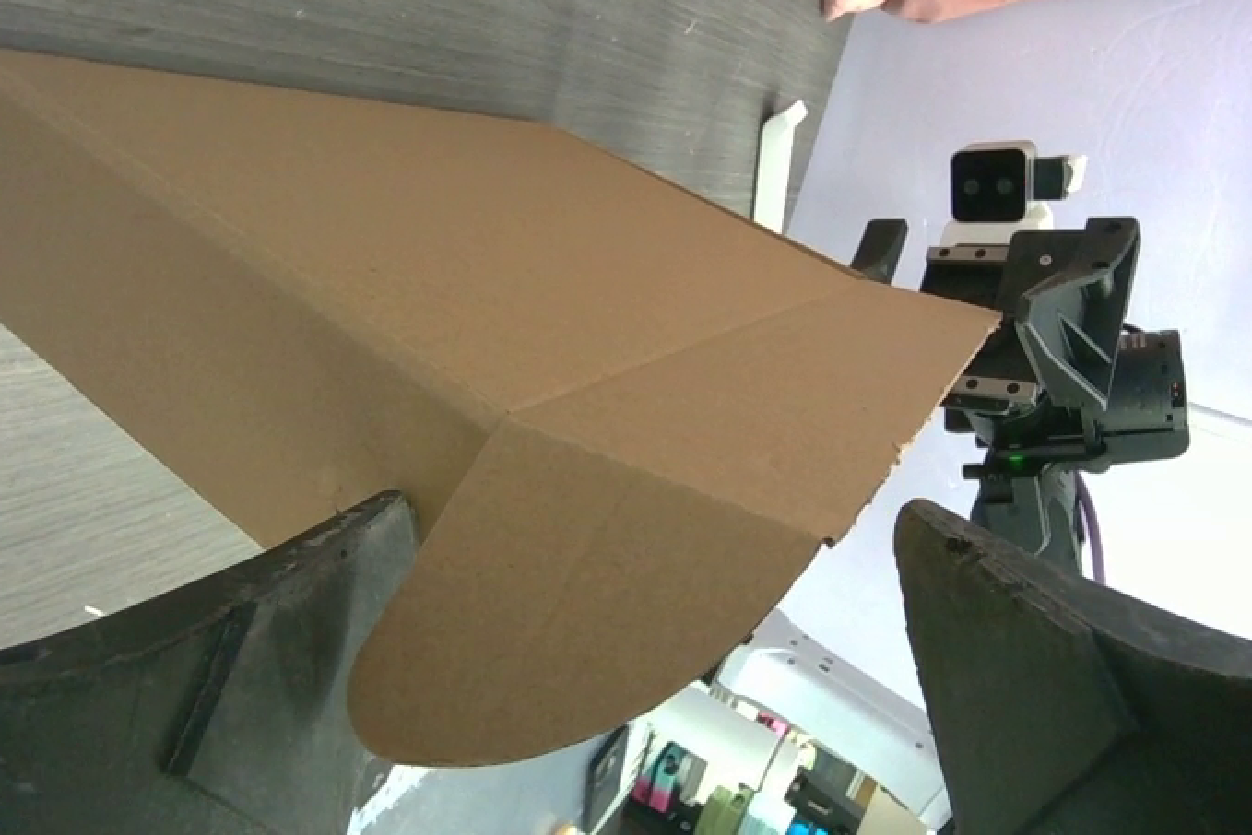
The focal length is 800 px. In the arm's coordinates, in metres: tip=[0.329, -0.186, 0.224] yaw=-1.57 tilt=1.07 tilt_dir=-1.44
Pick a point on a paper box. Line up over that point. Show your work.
Paper box: pixel (369, 295)
Going straight down, the gripper lands at: (11, 217)
Offset right in the picture ≈ -0.003 m
Offset up in the picture ≈ 0.026 m, ignoring height (the point only appears below the landing spot because of the viewpoint)
Picture right, in the arm's axes = (cos(yaw), sin(yaw)) = (cos(-1.57), sin(-1.57)) = (0.001, -1.000)
Picture up, in the arm's axes = (-sin(yaw), cos(yaw)) = (1.000, 0.001)
Move = offset right × picture right + offset up × picture up = -0.003 × (0.001, -1.000) + 0.026 × (1.000, 0.001) = (0.026, 0.003) m
Target = tip + move = (0.329, -0.186) + (0.026, 0.003) = (0.355, -0.183) m
Length of the move = √(0.026² + 0.003²) = 0.026 m
Already lined up (within 0.02 m)? 0.026 ≥ 0.02, so no
